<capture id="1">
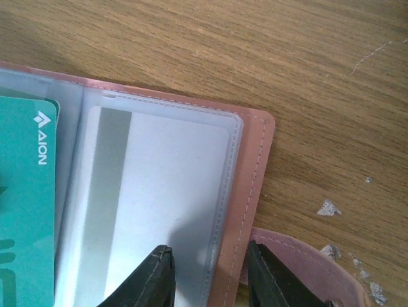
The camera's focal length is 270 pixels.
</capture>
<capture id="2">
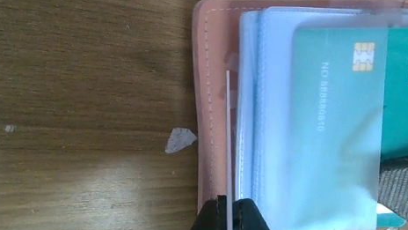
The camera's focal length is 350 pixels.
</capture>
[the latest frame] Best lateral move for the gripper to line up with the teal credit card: right.
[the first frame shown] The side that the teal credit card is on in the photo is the left.
